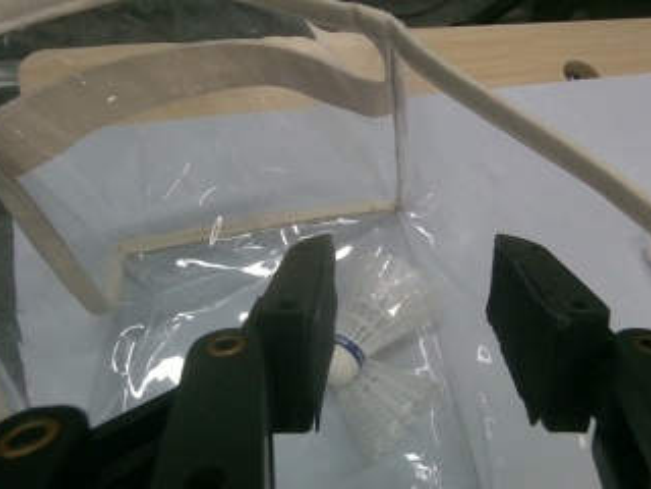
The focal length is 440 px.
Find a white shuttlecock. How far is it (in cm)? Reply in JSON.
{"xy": [387, 396], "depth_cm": 29.5}
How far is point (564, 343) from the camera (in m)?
0.073
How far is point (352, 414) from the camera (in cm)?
29.0
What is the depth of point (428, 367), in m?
0.311
